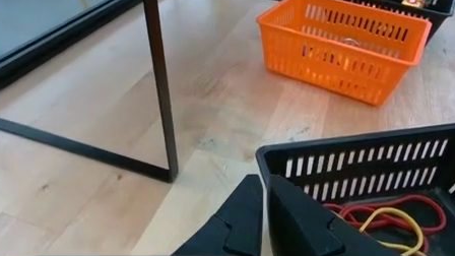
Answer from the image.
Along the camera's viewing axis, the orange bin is 302 millimeters out.
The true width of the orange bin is 145 millimeters.
